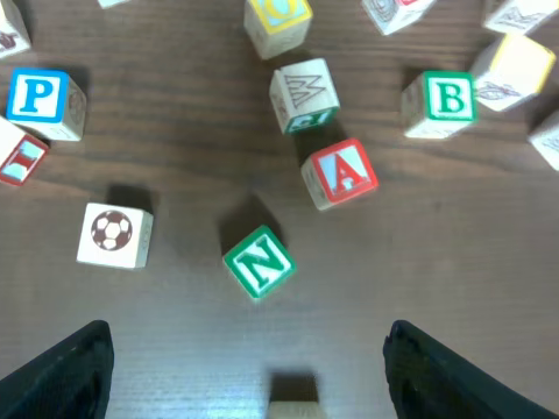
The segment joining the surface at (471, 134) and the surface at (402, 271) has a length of 10.2 centimeters.
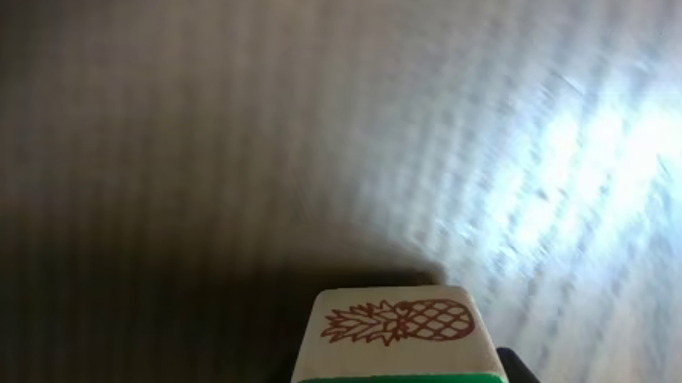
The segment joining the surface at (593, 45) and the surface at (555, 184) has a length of 2.8 centimeters.
